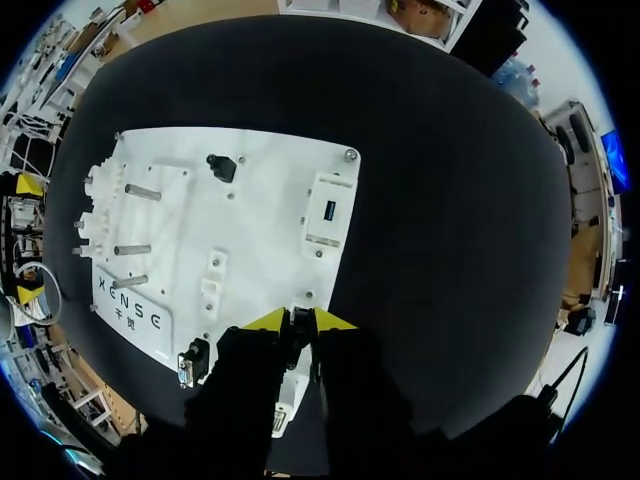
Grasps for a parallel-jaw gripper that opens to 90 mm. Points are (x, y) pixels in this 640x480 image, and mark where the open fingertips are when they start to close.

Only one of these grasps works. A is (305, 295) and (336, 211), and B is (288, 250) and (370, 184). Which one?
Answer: B

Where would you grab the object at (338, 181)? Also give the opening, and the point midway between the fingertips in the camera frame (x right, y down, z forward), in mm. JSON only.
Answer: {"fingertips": [[293, 206], [362, 222]], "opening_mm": 51, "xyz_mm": [14, -15, 152]}

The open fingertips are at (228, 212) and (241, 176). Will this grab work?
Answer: No

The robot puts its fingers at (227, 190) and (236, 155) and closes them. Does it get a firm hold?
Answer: Yes

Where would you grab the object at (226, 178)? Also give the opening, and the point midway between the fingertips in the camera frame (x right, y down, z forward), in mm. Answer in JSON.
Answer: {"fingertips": [[222, 150], [239, 198]], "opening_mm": 43, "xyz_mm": [-58, -46, 146]}

